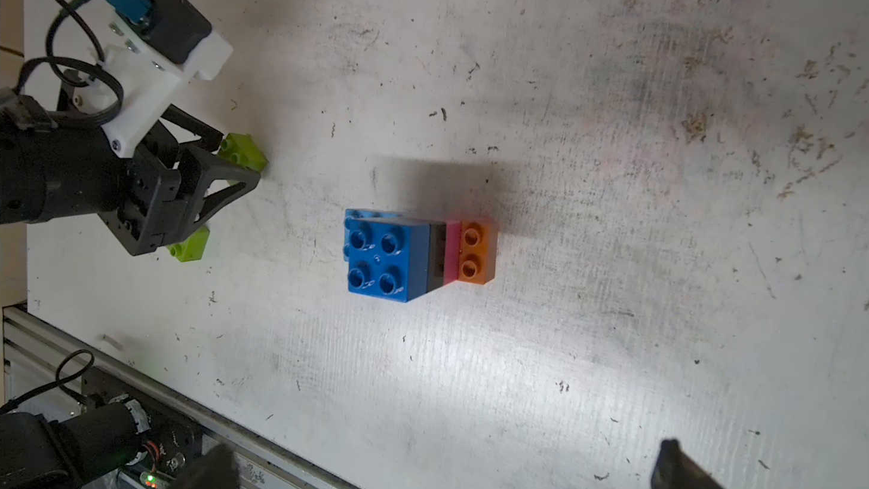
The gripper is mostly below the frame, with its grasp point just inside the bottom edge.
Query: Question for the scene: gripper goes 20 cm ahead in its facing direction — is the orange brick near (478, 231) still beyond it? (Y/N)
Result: N
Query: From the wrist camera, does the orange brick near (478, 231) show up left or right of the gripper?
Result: Right
